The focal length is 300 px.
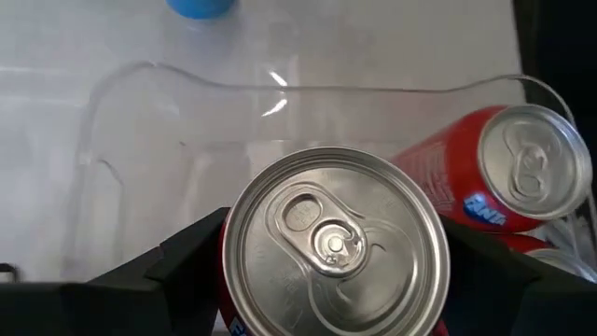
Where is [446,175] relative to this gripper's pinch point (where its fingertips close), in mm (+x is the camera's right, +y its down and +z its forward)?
(69, -16, 55)

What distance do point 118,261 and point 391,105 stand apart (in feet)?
0.89

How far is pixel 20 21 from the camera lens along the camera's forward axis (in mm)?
262

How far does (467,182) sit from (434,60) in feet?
0.64

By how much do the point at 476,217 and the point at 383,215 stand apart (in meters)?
0.10

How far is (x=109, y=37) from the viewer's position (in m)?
0.27

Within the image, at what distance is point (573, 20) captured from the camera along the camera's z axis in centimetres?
32.7

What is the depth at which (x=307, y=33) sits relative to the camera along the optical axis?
290 millimetres

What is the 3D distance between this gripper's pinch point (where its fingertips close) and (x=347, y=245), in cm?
3.2

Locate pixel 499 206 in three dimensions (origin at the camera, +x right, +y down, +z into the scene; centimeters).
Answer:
(9.6, 1.8, 14.5)

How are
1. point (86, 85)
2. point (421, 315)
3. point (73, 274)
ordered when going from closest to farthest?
1. point (421, 315)
2. point (73, 274)
3. point (86, 85)

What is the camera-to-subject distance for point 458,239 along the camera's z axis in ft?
0.26

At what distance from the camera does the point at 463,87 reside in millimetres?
298

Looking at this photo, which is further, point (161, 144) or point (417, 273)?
point (161, 144)

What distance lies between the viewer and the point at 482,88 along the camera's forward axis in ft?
0.98

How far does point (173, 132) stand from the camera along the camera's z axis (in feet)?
0.85

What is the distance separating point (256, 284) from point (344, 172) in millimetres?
38

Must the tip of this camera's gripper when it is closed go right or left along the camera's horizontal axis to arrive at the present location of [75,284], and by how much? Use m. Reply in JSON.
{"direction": "left", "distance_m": 0.040}

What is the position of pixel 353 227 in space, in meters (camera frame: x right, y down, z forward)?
(0.014, 0.015, 0.078)

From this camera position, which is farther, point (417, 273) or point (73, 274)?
point (73, 274)

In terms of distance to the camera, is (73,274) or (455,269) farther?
(73,274)

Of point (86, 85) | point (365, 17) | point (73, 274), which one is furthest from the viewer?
point (365, 17)

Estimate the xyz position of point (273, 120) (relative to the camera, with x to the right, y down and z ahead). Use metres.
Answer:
(-0.024, -0.044, 0.271)

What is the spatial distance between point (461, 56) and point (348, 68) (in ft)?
0.39

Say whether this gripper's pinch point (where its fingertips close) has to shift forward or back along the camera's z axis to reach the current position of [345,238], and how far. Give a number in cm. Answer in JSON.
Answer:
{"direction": "back", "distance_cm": 3.1}

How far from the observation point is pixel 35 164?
24.4 cm

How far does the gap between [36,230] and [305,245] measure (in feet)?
0.86
